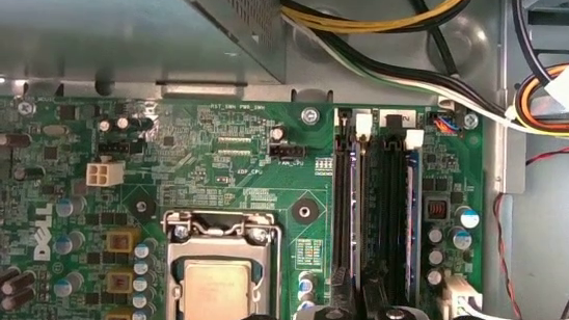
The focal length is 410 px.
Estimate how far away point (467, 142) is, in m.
0.19
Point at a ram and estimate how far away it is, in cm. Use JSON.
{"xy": [355, 203], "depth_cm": 16.7}
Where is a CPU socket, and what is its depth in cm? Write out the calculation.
Location: (216, 286)
Endpoints: (167, 281), (280, 278)
Size in pixels = √((280 − 167)² + (281 − 278)²) = 113 px
Actual size ≈ 5.0 cm
Depth = focal length × actual size / size in pixels = 410 × 5.0 / 113 = 18.1 cm
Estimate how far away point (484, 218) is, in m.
0.19
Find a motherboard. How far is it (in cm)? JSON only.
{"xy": [240, 151], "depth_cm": 18.8}
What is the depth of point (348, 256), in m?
0.18
